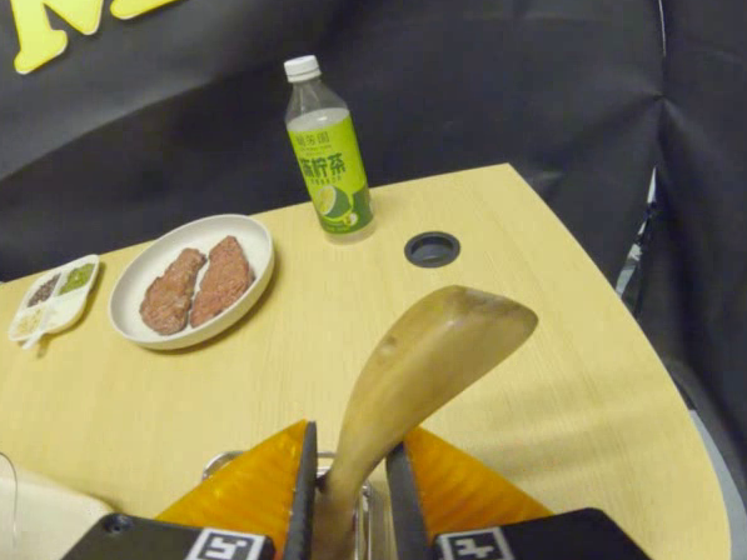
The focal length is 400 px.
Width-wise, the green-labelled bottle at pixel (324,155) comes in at 6.0 cm.
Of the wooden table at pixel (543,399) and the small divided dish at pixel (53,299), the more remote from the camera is the small divided dish.
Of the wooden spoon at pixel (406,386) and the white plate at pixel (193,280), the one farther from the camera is the white plate.
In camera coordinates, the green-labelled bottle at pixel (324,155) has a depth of 35.8 cm.
